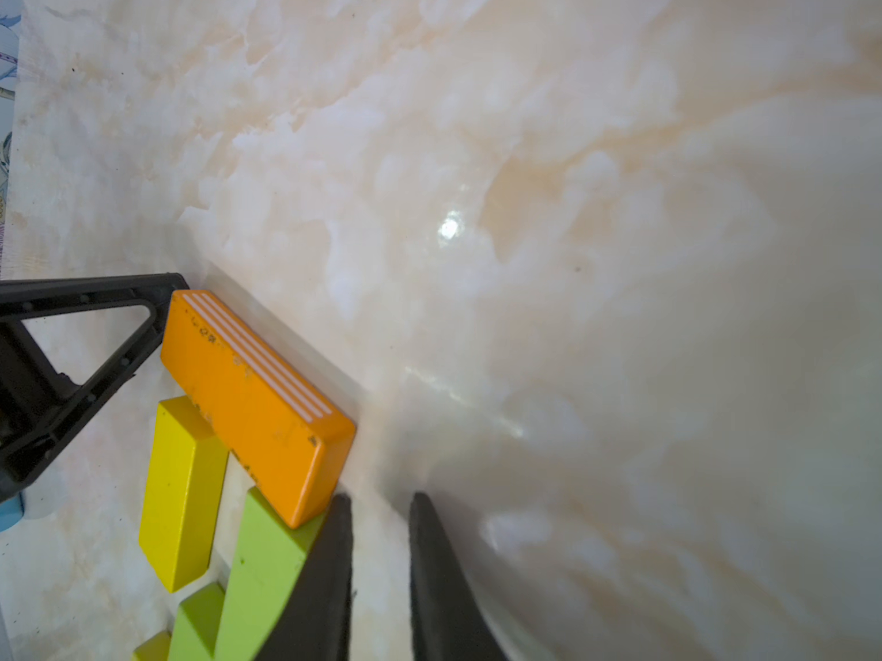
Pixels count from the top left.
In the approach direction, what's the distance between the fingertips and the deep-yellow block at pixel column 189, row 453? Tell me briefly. Approximately 0.04 meters.
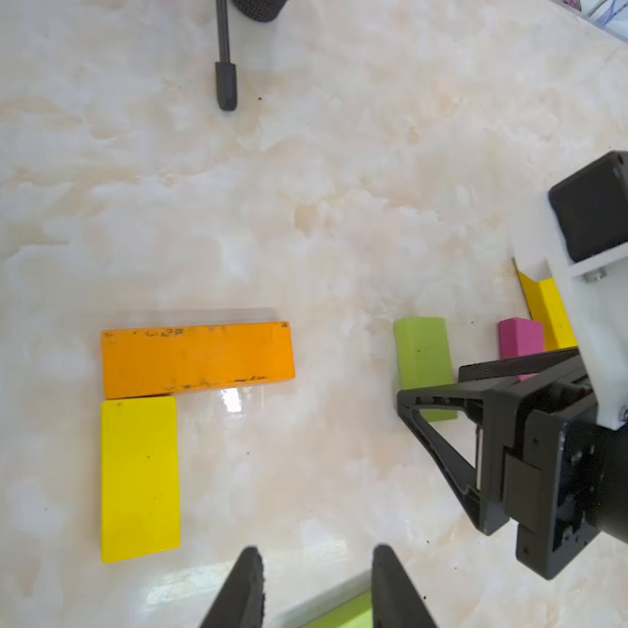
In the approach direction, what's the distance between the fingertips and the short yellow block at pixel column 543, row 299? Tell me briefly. Approximately 0.22 meters.
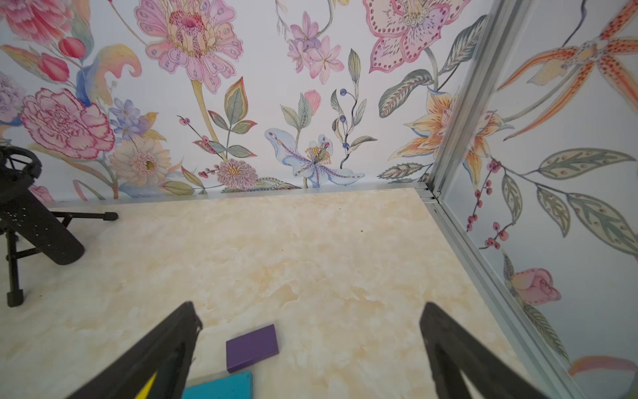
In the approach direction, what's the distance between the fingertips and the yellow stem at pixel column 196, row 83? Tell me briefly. Approximately 0.36 meters.
